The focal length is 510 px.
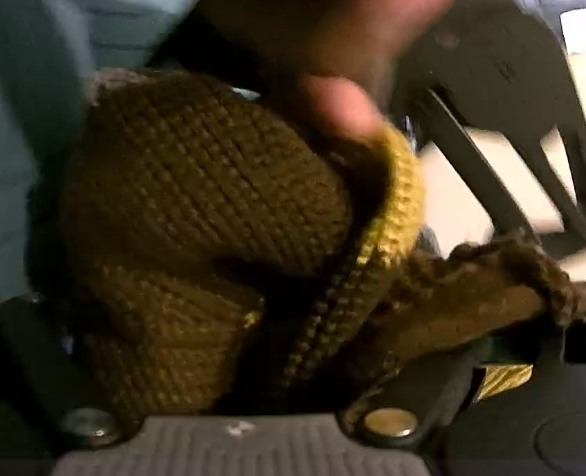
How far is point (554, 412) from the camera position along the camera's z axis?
0.060 meters

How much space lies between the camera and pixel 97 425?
61 mm

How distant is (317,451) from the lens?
5.9 cm

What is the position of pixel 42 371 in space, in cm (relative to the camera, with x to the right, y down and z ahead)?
(-3.7, 2.1, 7.0)

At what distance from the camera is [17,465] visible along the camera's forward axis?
5.0 cm

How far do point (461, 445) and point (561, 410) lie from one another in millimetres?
16

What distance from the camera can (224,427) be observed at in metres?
0.063

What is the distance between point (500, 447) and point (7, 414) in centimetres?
6.3

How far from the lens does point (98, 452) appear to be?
0.184 ft

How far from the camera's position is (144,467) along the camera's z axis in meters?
0.054

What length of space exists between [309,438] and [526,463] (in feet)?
0.089

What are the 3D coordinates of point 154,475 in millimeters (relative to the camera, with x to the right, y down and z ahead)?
(-15, 28, 53)

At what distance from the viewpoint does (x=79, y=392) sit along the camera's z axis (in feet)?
0.219

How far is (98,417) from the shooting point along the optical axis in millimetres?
62

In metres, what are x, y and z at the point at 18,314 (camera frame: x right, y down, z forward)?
(-0.050, 0.015, 0.084)

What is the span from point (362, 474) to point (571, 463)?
2.6 centimetres
